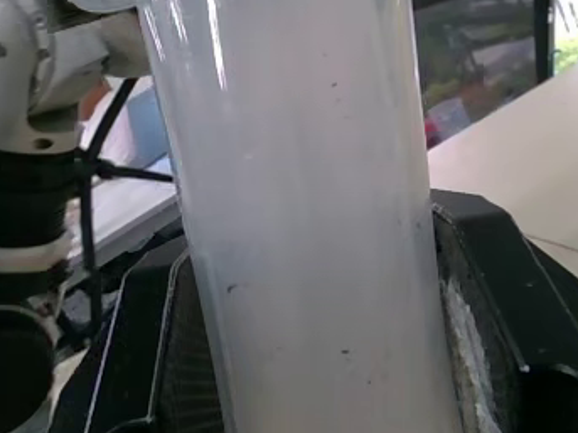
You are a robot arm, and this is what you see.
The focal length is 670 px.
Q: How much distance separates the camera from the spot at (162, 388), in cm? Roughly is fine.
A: 6
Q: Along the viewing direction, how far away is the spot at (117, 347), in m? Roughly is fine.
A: 0.07
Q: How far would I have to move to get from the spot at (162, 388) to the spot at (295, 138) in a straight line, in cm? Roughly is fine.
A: 3
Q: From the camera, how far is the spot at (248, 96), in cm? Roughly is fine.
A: 7
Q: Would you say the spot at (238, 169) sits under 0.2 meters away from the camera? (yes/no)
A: yes
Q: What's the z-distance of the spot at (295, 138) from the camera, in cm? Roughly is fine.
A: 8
